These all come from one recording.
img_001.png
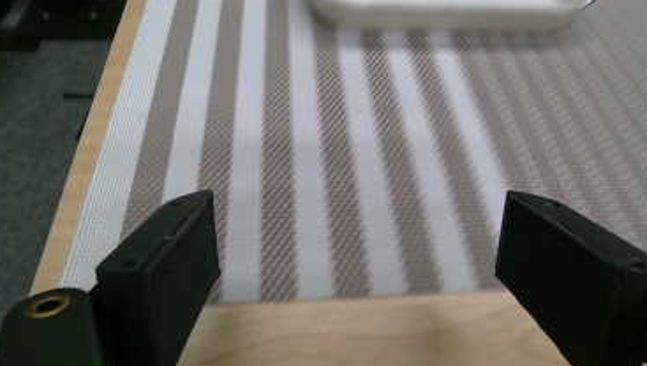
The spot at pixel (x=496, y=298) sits 4.7 inches from the camera.
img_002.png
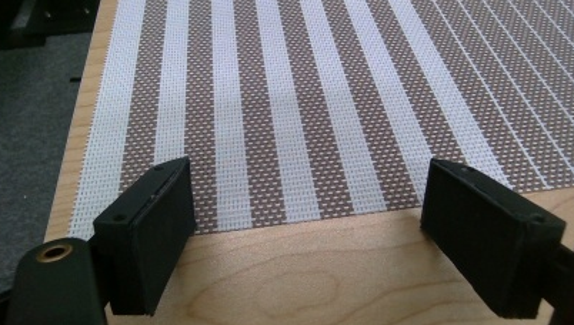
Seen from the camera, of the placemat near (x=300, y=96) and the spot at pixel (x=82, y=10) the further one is the spot at pixel (x=82, y=10).
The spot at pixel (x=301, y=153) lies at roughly 4.5 inches from the camera.
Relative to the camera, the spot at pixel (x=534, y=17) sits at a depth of 6.0 inches.
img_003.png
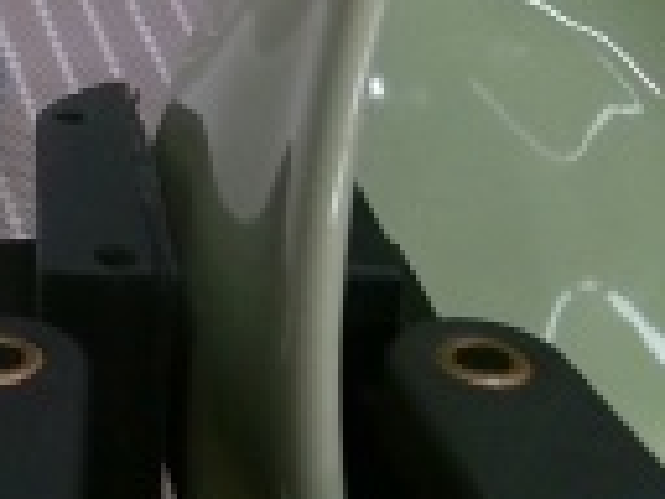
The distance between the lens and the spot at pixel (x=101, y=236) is 3.2 inches.
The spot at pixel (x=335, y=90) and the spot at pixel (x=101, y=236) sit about 0.8 inches from each other.
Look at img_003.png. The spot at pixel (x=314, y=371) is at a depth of 2.9 inches.
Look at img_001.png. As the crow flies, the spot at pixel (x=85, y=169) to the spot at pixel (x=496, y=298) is 5.7 inches.
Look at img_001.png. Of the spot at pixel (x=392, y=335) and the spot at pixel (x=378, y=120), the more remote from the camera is the spot at pixel (x=378, y=120).
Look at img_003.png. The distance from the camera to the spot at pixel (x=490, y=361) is 3.1 inches.
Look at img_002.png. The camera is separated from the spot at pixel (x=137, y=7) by 6.1 inches.
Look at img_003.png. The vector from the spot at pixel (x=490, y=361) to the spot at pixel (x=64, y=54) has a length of 8.4 inches.
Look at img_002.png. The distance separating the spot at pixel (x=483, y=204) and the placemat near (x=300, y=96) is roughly 3.1 inches.
